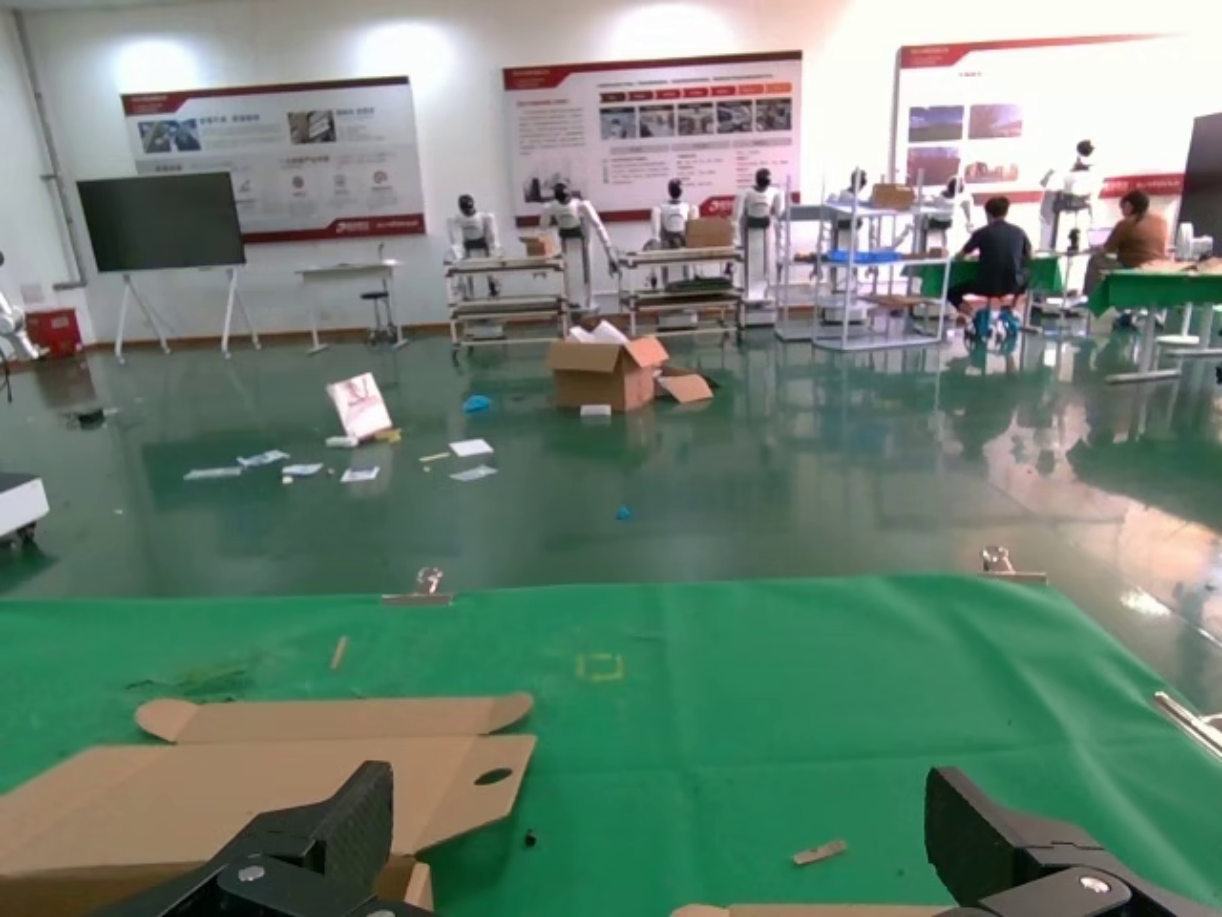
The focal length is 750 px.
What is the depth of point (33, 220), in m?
5.862
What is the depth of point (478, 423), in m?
4.438
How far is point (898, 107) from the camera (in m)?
6.021
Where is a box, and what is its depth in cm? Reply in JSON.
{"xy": [592, 373], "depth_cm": 428.0}
